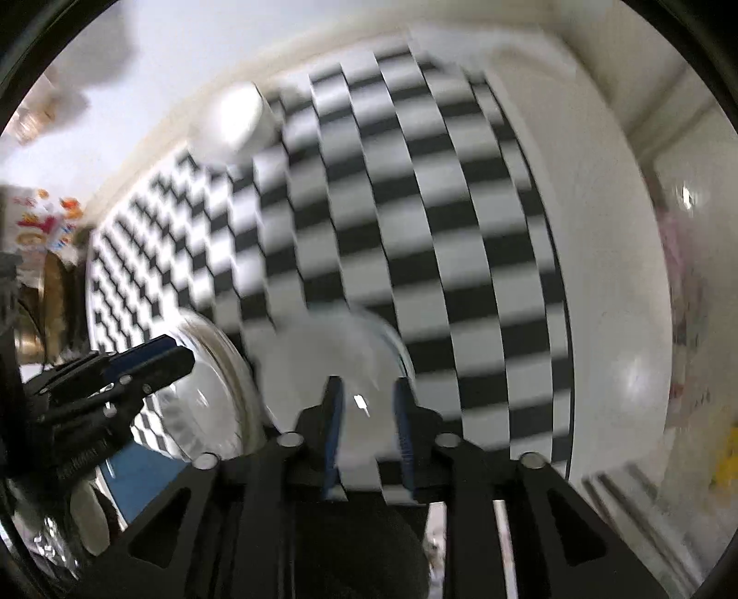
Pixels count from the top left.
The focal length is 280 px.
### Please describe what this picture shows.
The picture shows a wrist-camera view of dark gripper jaws above a black-and-white checkered surface holding pale, round dishware, with part of a robot arm visible at the left.

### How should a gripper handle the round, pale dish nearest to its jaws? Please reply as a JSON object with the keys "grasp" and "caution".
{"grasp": "Close the jaws gently on opposite sides of the rim or on one edge of it.", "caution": "Use light force and keep the dish level, as it may be fragile or slippery."}

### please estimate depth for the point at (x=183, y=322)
29.4 centimetres

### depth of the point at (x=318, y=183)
25.7 centimetres

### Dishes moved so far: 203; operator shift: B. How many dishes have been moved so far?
A total of 203 dishes have been moved so far.

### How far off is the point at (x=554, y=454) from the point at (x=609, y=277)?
17.8 centimetres

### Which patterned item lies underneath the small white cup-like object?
The small white cup-like object is on a black-and-white checkered mat or cloth.

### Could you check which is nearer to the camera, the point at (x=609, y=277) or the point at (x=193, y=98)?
The point at (x=609, y=277)

